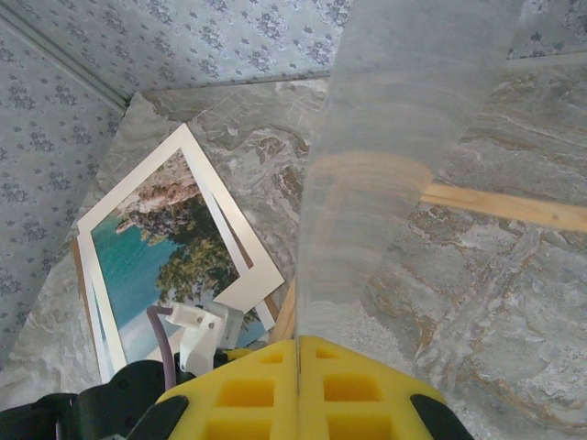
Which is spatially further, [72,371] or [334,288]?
[72,371]

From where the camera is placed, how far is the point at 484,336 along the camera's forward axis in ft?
1.179

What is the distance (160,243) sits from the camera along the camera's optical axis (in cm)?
60.6

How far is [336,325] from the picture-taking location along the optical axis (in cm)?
42.9

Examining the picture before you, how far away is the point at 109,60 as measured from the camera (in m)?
0.742

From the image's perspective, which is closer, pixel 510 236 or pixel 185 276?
pixel 510 236

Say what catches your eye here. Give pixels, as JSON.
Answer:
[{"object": "clear pane", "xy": [404, 137]}]

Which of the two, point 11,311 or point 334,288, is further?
point 11,311

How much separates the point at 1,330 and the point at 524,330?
35.20 inches

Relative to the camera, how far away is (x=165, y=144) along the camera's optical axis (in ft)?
2.298

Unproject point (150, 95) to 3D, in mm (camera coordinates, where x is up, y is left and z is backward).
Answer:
(278, 320, -793)

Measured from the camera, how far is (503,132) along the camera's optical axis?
0.426 metres

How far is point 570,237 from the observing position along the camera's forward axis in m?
0.358

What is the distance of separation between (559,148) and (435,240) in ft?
0.551

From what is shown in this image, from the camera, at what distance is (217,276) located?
20.83 inches

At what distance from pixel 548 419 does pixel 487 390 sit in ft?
0.163

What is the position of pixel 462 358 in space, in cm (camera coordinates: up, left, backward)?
(-14.1, -17.0, -36.1)

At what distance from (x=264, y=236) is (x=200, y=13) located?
1.186 ft
